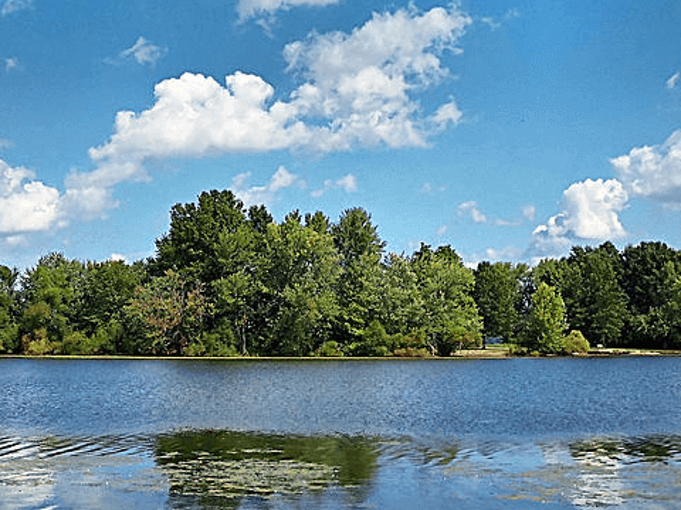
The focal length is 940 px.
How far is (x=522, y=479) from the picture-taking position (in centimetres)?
2199

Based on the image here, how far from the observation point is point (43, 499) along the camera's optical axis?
730 inches

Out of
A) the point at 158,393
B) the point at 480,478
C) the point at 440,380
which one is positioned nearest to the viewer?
the point at 480,478

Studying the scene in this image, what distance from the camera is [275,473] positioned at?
72.9ft

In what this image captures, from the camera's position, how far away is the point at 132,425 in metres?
32.7

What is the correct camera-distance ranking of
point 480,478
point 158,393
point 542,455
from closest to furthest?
point 480,478 < point 542,455 < point 158,393

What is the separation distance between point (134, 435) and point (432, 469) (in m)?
11.1

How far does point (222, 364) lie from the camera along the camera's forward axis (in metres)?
75.2

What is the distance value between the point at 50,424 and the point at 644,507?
70.4 ft

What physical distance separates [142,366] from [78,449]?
4936 cm

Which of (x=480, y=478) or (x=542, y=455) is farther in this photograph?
(x=542, y=455)

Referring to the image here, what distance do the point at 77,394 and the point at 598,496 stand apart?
32.1 meters

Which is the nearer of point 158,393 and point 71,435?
point 71,435

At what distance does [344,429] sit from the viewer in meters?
31.6

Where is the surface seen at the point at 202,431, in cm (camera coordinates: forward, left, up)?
(3086, 463, -595)

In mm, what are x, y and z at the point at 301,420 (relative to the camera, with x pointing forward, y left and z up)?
(34733, 1462, -6193)

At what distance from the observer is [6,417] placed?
3497 centimetres

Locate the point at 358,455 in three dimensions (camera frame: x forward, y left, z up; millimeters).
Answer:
(25642, -474, -5526)

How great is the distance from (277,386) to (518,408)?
631 inches

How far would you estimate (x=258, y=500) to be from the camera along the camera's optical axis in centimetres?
1882

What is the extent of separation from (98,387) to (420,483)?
33186mm

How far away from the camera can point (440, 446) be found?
27597 millimetres
